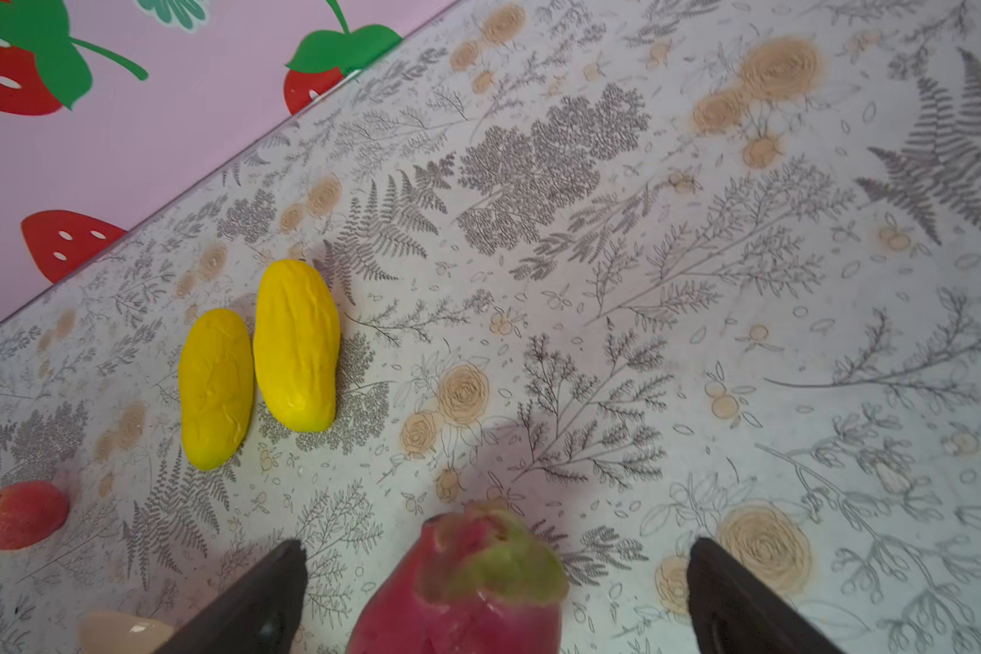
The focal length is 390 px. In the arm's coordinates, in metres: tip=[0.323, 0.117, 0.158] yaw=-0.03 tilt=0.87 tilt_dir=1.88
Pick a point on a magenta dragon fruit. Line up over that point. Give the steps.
Magenta dragon fruit: pixel (465, 622)
Going straight down, the gripper lands at: (590, 517)
Gap right in the picture ≈ -0.038 m
Gap up in the picture ≈ -0.031 m
Picture right, in the arm's axes = (cos(yaw), sin(yaw)) = (cos(-0.03), sin(-0.03)) = (1.000, -0.030)
Picture up, in the arm's axes = (-sin(yaw), cos(yaw)) = (0.030, 1.000)
Move = gap right × picture right + gap up × picture up = -0.038 × (1.000, -0.030) + (-0.031) × (0.030, 1.000) = (-0.039, -0.030) m
New position = tip + move = (0.323, 0.117) + (-0.039, -0.030) = (0.284, 0.087) m
Distance to move = √((-0.039)² + (-0.030)²) = 0.049 m
Lined up to begin with (within 0.02 m)? 0.049 ≥ 0.02, so no
